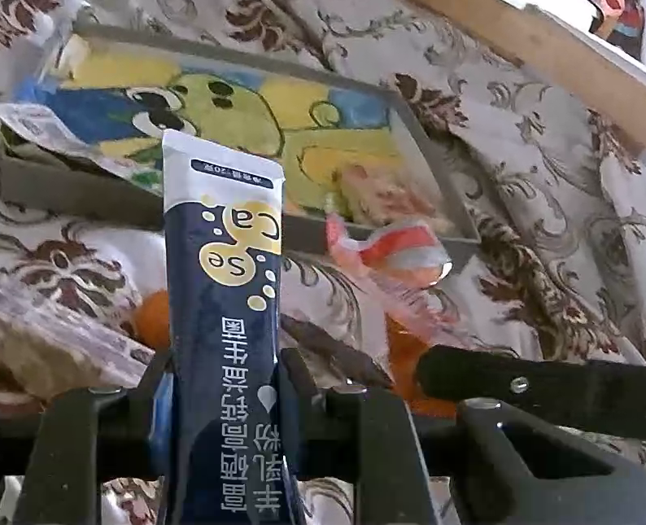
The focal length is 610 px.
Relative to the camera, the grey tray at (75,190) sits at a depth of 36.5cm.
Relative to the camera, point (442,117) sits at a depth of 61.7cm.
Relative to the camera, point (115,28) sits at a depth of 54.1cm.
Relative to the camera, the wooden rail at (587,64) sits at a depth of 65.9cm.
Relative to the camera, point (107,405) sits at a depth of 9.5cm.
Relative to the camera, point (477,295) sits at a depth of 48.4cm.
The 3D distance between the grey tray at (75,190) and the wooden rail at (587,64) comes to 59.6cm.
